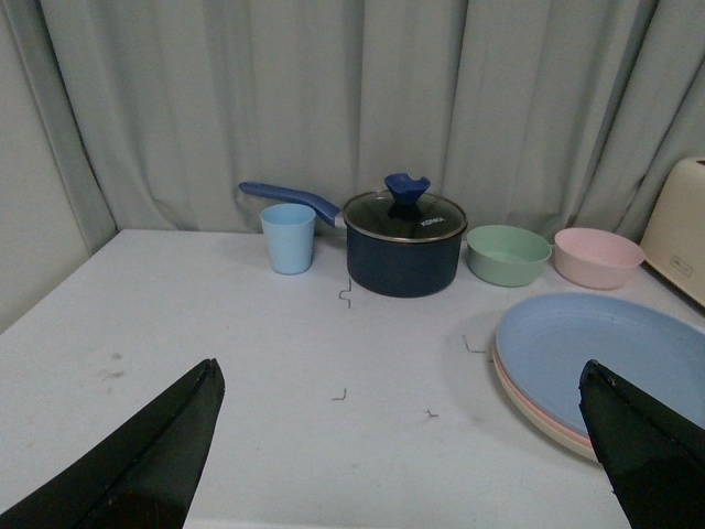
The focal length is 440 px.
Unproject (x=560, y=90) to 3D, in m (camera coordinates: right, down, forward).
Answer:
(0.278, -0.241, 0.583)

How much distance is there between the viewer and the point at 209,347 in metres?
0.498

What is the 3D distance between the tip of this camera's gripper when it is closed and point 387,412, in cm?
33.6

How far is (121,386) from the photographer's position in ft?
1.461

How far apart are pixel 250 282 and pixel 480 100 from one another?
397mm

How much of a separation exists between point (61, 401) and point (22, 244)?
0.248 m

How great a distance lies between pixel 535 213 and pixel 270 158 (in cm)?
42.3

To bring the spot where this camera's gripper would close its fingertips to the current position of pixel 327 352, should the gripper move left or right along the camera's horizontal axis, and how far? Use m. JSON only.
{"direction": "left", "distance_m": 0.036}

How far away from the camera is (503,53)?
0.545 m

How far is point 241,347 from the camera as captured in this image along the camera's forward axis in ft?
1.631

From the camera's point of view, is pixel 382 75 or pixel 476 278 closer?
pixel 382 75

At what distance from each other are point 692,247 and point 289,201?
1.829ft

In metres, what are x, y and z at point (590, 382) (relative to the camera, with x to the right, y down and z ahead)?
(0.053, 0.025, 0.097)

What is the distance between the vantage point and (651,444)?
0.258 ft

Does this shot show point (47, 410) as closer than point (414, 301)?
Yes

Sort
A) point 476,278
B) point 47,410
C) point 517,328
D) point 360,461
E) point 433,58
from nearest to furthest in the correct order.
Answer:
point 360,461
point 47,410
point 517,328
point 433,58
point 476,278

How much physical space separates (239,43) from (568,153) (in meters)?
0.481

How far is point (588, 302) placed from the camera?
0.533 meters

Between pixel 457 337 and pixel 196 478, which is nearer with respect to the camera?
pixel 196 478

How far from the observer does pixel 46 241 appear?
595 mm

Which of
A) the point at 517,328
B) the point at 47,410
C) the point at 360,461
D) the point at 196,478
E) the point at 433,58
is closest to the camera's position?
the point at 196,478

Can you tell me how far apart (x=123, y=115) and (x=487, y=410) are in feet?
2.005

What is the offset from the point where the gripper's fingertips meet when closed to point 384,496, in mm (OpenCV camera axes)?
(17, 156, 242)

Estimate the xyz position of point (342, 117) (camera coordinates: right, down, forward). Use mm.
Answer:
(-14, -215, 616)

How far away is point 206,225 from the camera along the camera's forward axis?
0.731 m

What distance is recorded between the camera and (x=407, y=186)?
0.575 m

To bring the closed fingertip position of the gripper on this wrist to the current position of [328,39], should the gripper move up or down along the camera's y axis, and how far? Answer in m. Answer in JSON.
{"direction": "up", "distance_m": 0.318}
